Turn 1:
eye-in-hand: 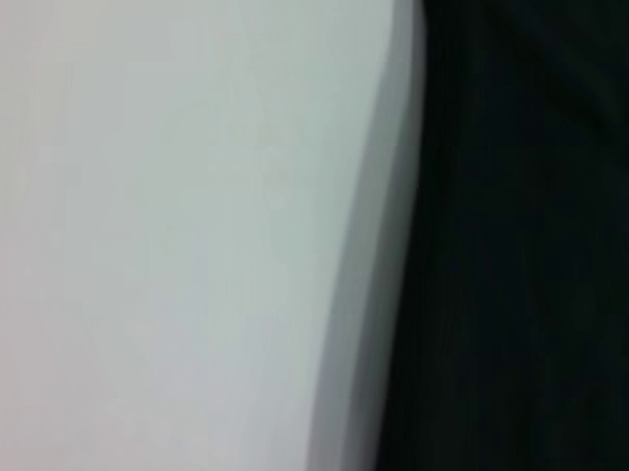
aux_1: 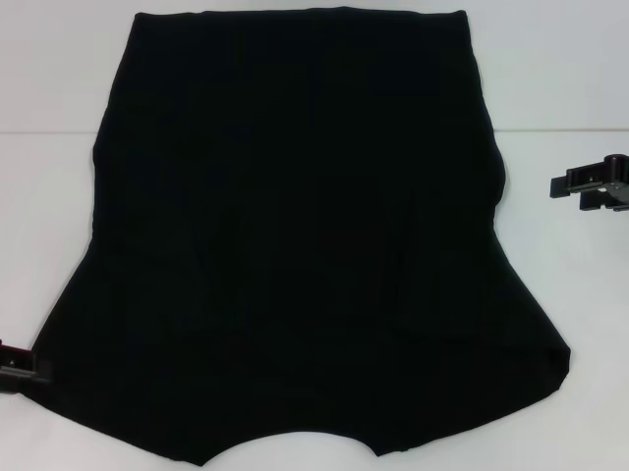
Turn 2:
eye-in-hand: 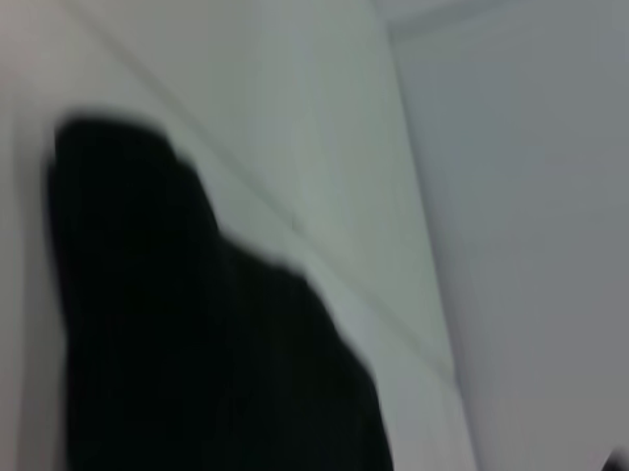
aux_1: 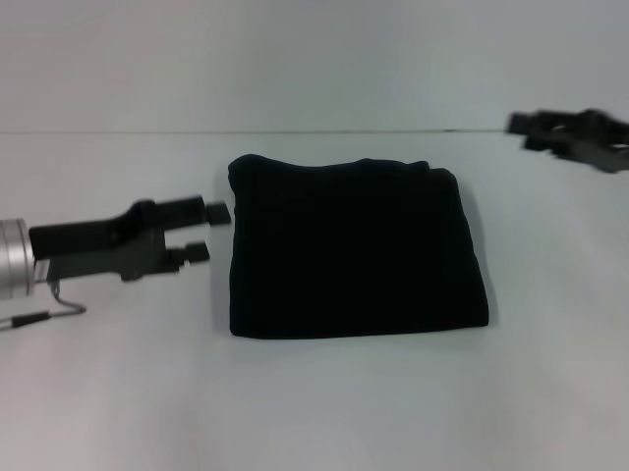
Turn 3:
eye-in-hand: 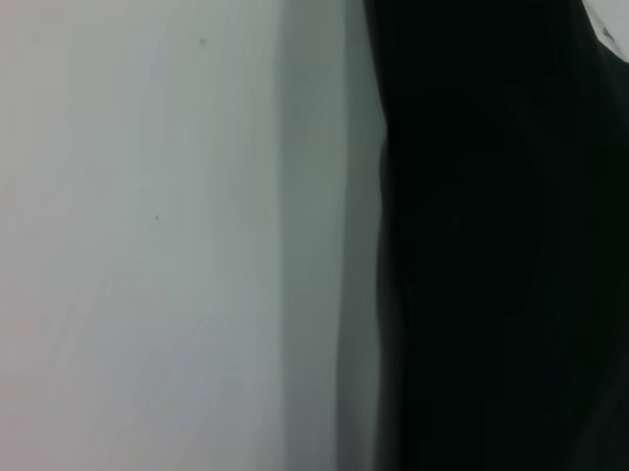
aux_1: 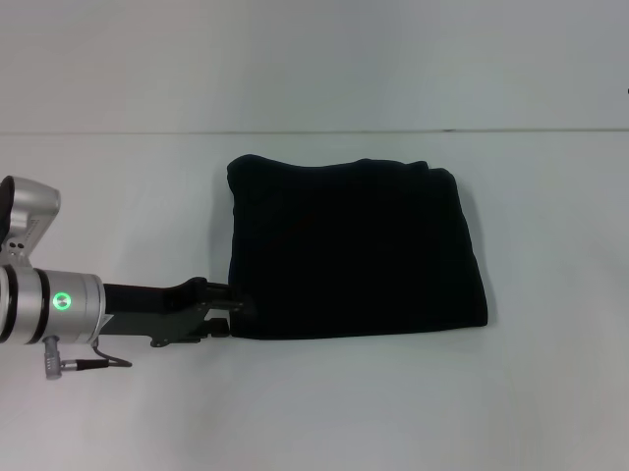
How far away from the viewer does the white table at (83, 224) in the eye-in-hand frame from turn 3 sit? The depth is 14.6 cm.
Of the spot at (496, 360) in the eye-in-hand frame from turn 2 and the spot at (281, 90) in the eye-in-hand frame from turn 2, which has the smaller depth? The spot at (281, 90) in the eye-in-hand frame from turn 2.
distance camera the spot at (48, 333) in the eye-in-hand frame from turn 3 Close to 13.7 cm.
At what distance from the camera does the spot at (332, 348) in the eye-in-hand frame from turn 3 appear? The camera is 20.2 cm from the spot at (332, 348) in the eye-in-hand frame from turn 3.
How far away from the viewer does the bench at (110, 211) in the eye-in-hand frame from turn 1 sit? Looks like 18.3 cm.
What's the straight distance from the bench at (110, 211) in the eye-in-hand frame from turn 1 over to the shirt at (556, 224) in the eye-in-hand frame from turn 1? Around 15.4 cm, point to point.
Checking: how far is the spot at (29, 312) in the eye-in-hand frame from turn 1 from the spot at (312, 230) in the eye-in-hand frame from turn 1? My estimate is 7.7 cm.
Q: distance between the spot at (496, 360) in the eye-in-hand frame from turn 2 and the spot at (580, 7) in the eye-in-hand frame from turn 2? About 43.0 cm.
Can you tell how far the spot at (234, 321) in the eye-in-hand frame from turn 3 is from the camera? 17.5 cm from the camera.
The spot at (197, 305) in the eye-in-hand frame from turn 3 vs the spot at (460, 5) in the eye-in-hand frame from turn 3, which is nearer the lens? the spot at (197, 305) in the eye-in-hand frame from turn 3
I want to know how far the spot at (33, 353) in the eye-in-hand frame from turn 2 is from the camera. About 26.3 cm.
